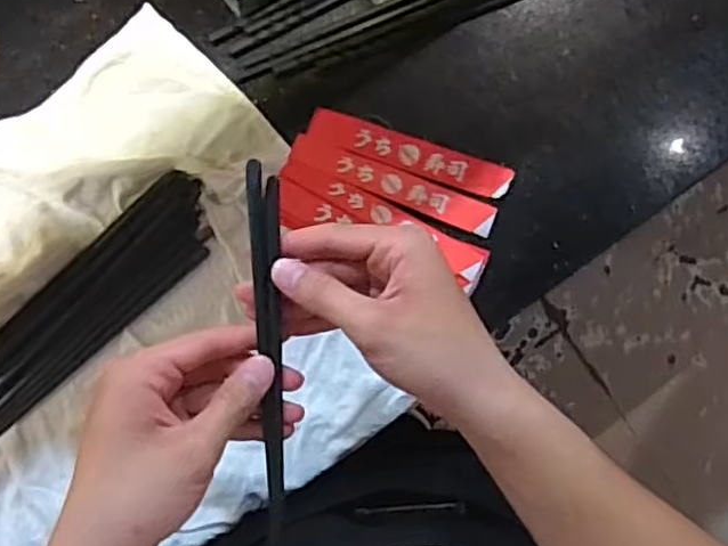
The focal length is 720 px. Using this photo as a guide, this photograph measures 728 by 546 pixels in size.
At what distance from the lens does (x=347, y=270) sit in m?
0.391

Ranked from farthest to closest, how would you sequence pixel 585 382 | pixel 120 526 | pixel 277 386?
pixel 585 382 > pixel 277 386 > pixel 120 526

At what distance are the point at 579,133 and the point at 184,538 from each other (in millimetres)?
443

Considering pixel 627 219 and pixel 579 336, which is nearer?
pixel 627 219

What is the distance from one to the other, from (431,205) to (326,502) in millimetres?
237

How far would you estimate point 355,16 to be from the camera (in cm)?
60.3

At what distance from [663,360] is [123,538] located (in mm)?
1335

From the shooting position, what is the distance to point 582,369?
1.421 meters

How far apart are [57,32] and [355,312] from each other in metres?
0.394

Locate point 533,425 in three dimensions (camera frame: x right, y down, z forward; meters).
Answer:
(0.084, 0.075, 0.356)

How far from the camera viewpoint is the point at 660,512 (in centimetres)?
35.8

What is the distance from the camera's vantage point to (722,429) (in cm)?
145.6

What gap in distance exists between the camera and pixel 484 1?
2.028 ft

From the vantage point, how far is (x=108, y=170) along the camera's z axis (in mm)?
546

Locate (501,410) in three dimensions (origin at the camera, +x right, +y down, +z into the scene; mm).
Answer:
(68, 68, 355)

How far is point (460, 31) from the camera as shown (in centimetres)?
61.9

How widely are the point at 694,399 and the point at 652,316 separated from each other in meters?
0.189

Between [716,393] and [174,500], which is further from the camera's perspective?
[716,393]

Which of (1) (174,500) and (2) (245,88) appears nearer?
(1) (174,500)

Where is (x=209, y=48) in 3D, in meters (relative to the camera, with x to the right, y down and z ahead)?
(-0.124, -0.180, 0.582)

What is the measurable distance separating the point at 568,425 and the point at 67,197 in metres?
0.390

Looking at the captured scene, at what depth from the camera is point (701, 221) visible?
1480 millimetres

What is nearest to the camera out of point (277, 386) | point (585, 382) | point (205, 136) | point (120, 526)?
point (120, 526)
